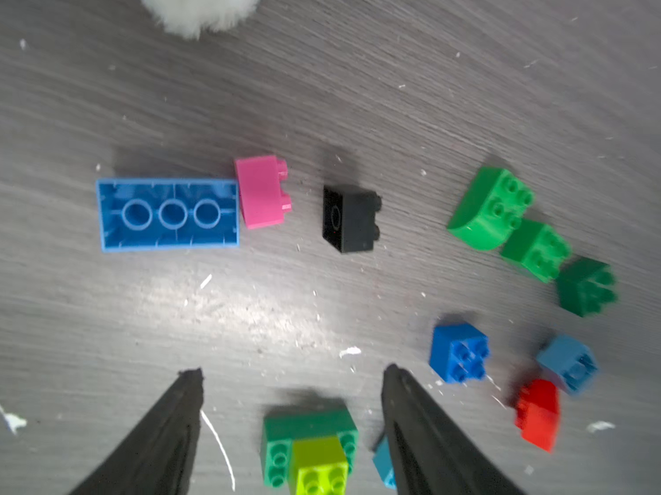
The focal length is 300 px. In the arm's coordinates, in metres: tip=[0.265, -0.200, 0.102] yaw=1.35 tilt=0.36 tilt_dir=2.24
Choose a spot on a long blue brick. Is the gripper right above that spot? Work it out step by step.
Long blue brick: at (168, 214)
Where the gripper would land: (254, 277)
Error right in the image ≈ -0.044 m
Error up in the image ≈ 0.044 m
Image right, in the arm's axes = (cos(yaw), sin(yaw)) = (cos(1.35), sin(1.35)) = (0.219, 0.976)
Image up, in the arm's axes = (-sin(yaw), cos(yaw)) = (-0.976, 0.219)
Move = error right × image right + error up × image up = -0.044 × (0.219, 0.976) + 0.044 × (-0.976, 0.219) = (-0.053, -0.033) m
Target = tip + move = (0.265, -0.200) + (-0.053, -0.033) = (0.212, -0.233) m
Distance to move = √((-0.053)² + (-0.033)²) = 0.062 m
Lined up (within 0.02 m)? 0.062 ≥ 0.02, so no
